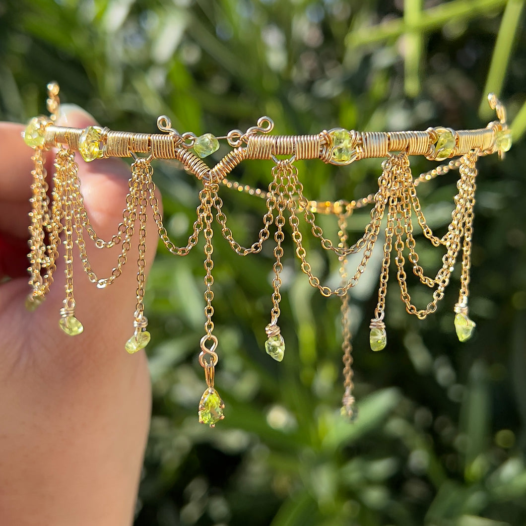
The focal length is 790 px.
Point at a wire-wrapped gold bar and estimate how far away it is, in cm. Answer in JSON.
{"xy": [288, 146], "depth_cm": 15.8}
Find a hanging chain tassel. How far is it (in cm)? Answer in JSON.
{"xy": [210, 395], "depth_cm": 16.7}
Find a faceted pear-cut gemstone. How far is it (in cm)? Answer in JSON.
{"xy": [211, 408], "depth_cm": 16.7}
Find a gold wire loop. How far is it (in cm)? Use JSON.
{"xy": [208, 350], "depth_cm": 16.7}
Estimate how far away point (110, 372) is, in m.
0.167
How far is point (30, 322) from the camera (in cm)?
16.5
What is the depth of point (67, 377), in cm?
16.3
